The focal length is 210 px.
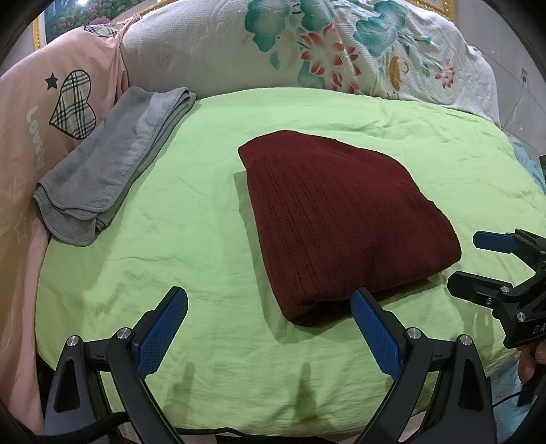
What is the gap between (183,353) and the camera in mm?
174

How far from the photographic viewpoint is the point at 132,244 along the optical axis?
0.868ft

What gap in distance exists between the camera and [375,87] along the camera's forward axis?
1.552 feet

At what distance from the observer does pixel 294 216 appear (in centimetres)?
18.8

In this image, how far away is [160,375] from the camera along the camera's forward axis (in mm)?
159

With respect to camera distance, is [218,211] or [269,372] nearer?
[269,372]

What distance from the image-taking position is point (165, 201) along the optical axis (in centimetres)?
31.5

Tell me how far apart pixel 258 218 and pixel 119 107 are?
593 millimetres

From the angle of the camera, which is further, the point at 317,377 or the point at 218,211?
the point at 218,211

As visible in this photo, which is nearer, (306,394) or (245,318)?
(306,394)

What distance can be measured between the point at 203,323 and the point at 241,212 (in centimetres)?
15.3

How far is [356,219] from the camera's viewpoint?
175 mm

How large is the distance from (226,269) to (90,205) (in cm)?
27.1

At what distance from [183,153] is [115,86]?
41.6 cm

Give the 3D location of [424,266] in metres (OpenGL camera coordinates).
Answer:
(0.161, -0.038, -0.173)

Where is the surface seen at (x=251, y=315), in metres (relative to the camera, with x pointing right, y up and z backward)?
(-0.017, -0.085, -0.198)

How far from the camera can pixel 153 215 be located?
0.297 m

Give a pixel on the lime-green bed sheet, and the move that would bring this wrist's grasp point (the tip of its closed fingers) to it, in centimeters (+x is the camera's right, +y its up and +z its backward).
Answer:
(191, 239), offset (-10.0, 2.1, -13.2)
